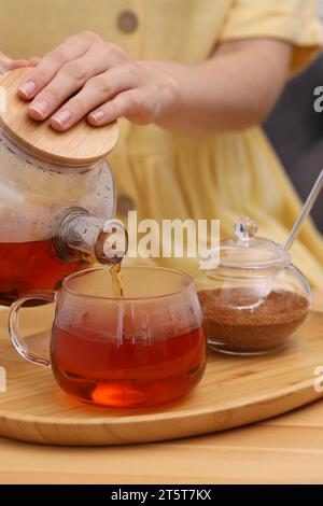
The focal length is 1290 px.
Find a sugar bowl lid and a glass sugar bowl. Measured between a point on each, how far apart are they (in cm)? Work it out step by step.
Sugar bowl lid: at (251, 249), depth ~ 92.7 cm
Glass sugar bowl: at (252, 295), depth ~ 91.2 cm
Gap across the image ~ 3.3 cm
Depth gap = 92.7 - 91.2 = 1.5 cm
Straight-line distance = sqrt(gap across the image**2 + depth gap**2) = sqrt(3.3**2 + 1.5**2) = 3.6 cm
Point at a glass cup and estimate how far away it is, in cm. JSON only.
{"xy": [123, 337], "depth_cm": 79.1}
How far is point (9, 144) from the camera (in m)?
0.83
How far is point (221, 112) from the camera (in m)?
1.30
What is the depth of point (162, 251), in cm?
119.5
